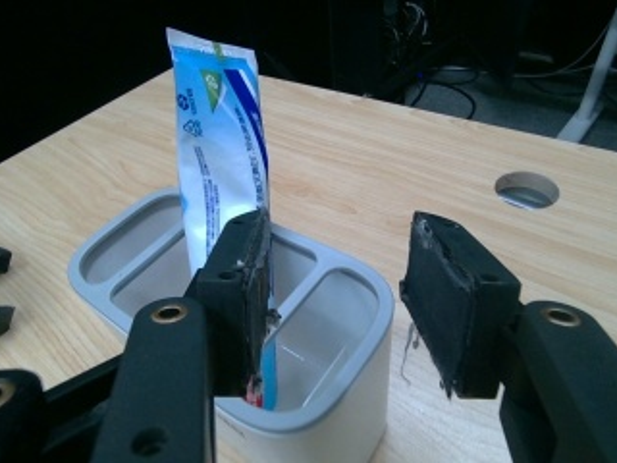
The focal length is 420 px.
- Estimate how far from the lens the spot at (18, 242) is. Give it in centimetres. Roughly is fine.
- About 39 cm
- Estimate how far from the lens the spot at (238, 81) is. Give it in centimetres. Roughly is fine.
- About 18 cm
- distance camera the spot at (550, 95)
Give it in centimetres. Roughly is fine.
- About 163 cm
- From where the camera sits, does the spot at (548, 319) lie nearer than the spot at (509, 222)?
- Yes
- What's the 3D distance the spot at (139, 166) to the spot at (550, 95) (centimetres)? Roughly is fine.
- About 169 cm
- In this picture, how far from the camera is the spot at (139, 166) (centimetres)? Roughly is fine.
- About 45 cm
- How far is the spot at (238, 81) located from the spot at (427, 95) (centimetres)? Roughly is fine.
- About 172 cm
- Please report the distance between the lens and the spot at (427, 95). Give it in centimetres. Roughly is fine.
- About 174 cm
